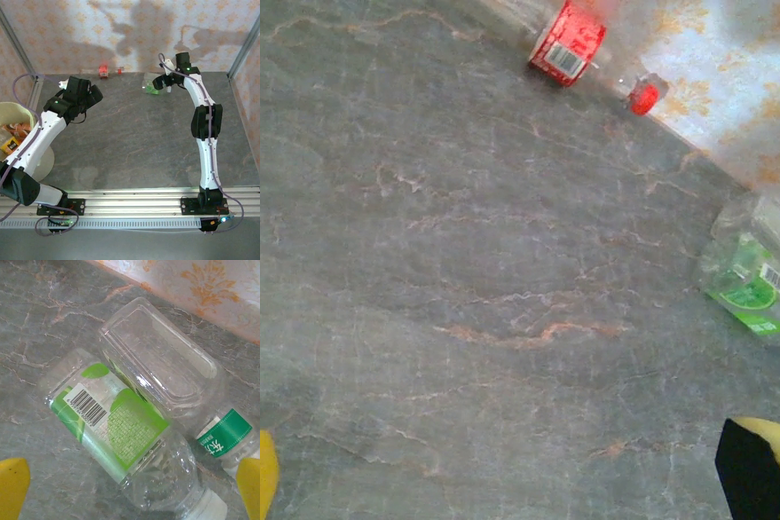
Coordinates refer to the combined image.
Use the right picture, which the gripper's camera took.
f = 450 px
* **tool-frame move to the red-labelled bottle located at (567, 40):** right 6.2 cm, then up 8.7 cm, then forward 38.0 cm
